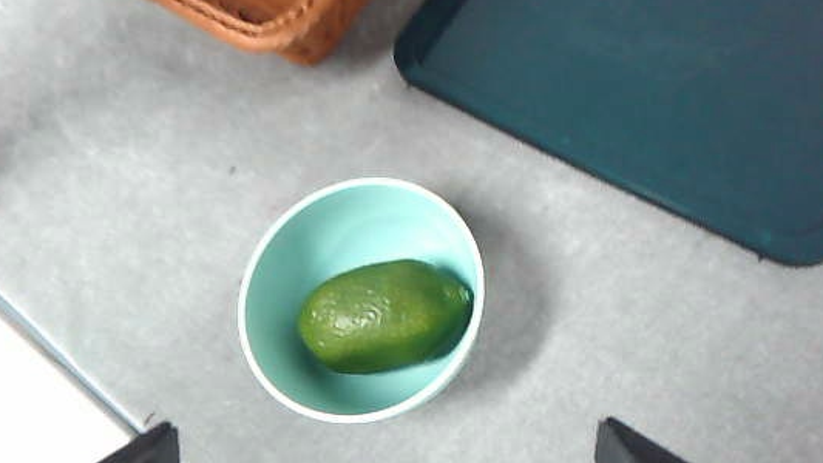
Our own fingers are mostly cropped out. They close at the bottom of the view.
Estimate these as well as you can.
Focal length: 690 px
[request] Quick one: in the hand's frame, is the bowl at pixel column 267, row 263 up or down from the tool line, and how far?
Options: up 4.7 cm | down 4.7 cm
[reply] down 4.7 cm
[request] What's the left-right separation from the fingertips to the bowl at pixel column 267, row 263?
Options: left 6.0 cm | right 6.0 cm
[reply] left 6.0 cm
